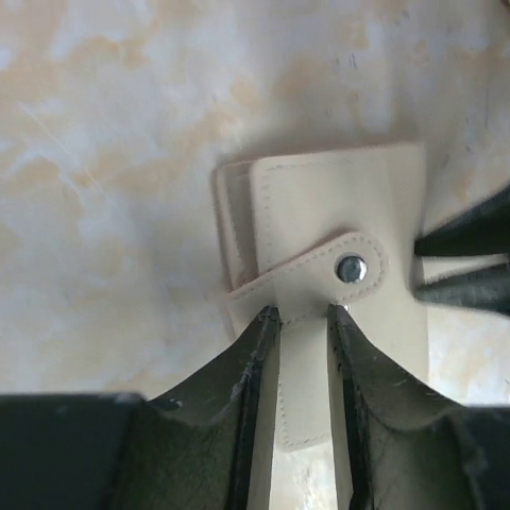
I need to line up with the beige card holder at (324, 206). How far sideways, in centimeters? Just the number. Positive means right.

0.7

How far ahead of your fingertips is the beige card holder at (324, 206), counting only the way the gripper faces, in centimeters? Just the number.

2.4

